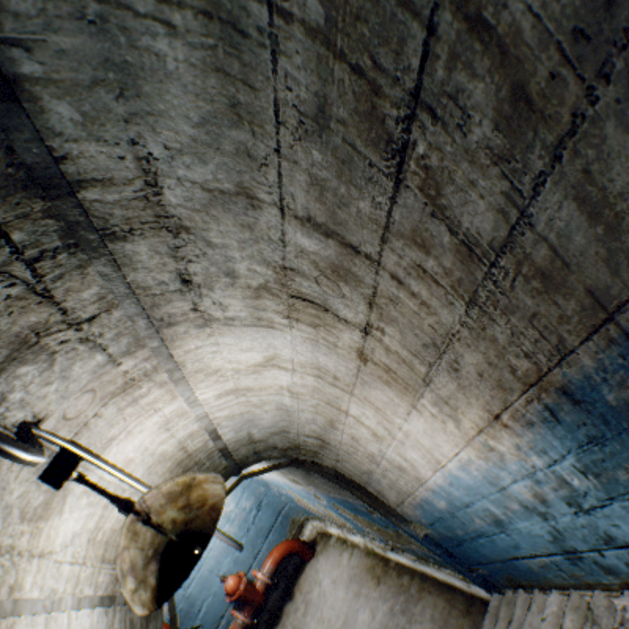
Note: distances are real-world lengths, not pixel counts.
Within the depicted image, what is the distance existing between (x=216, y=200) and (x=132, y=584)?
121cm

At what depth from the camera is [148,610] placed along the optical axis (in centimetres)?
157

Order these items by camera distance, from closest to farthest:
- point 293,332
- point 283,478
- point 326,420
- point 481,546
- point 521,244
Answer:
point 521,244, point 293,332, point 326,420, point 481,546, point 283,478

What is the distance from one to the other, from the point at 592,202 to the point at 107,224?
3.28ft

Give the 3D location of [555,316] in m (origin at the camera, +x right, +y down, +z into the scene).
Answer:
(0.59, 0.00, 1.23)

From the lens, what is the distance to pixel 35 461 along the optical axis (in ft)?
3.42

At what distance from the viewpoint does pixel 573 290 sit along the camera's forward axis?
113 cm

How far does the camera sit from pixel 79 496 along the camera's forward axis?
5.98ft

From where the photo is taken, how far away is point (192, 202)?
1.19 m

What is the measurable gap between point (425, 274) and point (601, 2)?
0.75m

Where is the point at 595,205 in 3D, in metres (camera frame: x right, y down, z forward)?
(0.52, -0.20, 0.92)

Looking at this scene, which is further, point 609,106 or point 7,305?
point 7,305

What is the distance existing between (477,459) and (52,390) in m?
1.76

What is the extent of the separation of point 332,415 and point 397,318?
126 cm

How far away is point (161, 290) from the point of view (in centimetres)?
143

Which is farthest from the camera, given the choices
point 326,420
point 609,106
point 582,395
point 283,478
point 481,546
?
point 283,478

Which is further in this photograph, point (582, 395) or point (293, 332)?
point (293, 332)

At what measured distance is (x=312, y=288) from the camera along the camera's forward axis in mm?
1596

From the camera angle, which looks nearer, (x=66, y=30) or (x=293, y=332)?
(x=66, y=30)

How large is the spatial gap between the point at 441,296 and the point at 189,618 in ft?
21.8

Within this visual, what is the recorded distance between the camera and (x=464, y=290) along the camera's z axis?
1324mm

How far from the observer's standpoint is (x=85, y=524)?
76.7 inches

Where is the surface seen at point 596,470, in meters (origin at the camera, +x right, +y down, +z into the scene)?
(0.99, 0.55, 1.78)
